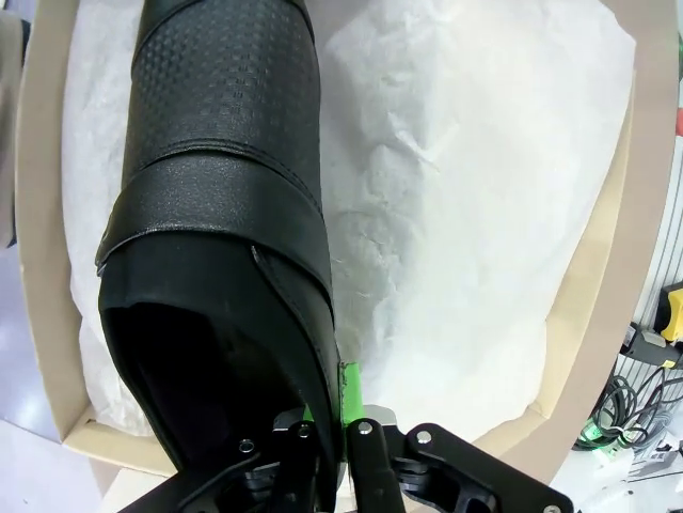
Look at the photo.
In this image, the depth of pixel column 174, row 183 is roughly 85 millimetres.
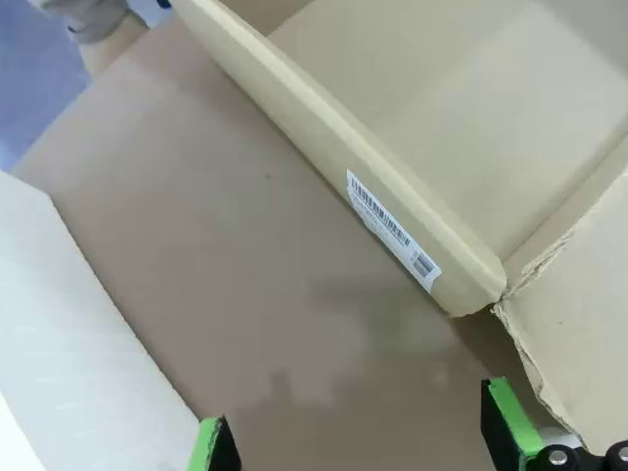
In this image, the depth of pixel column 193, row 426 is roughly 238 millimetres.
